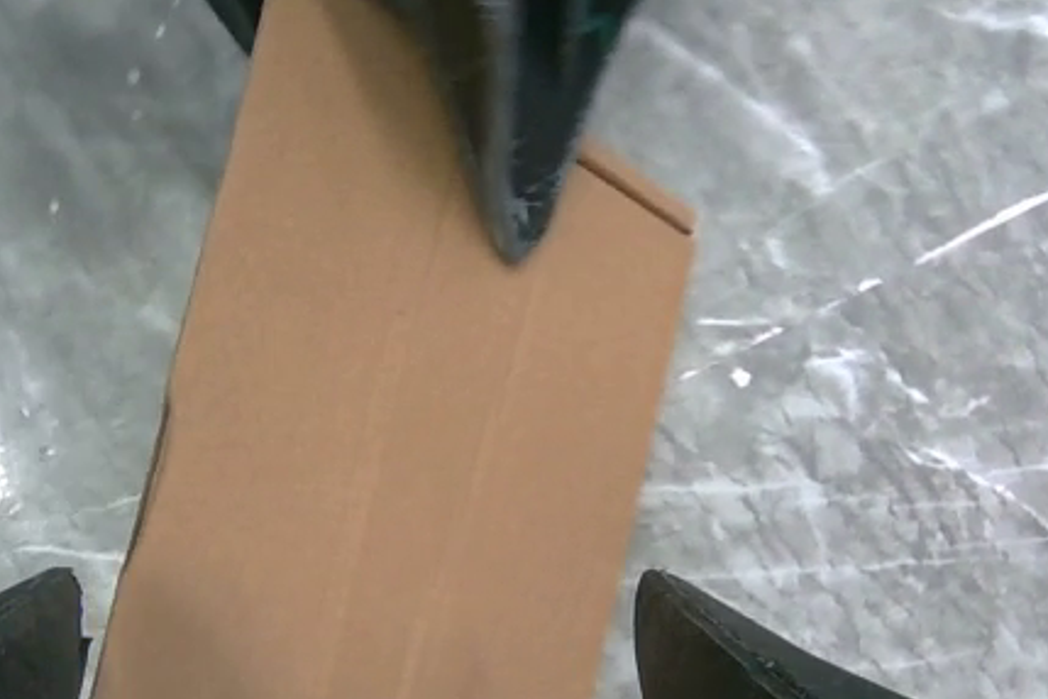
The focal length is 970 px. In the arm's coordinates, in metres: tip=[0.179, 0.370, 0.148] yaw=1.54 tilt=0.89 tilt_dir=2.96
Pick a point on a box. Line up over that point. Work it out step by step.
Box: at (362, 614)
Going straight down, the gripper lands at: (320, 565)
Error right in the picture: about 0.010 m
Error up in the picture: about -0.012 m
Picture right, in the arm's axes = (cos(yaw), sin(yaw)) = (cos(1.54), sin(1.54)) = (0.031, 1.000)
Picture up, in the arm's axes = (-sin(yaw), cos(yaw)) = (-1.000, 0.031)
Move = error right * picture right + error up * picture up = 0.010 * (0.031, 1.000) + (-0.012) * (-1.000, 0.031) = (0.012, 0.010) m
Goal = tip + move = (0.179, 0.370) + (0.012, 0.010) = (0.191, 0.380) m
Length of the move = sqrt(0.012^2 + 0.010^2) = 0.016 m
Lined up before the move (within 0.02 m)? 0.016 < 0.02, so yes
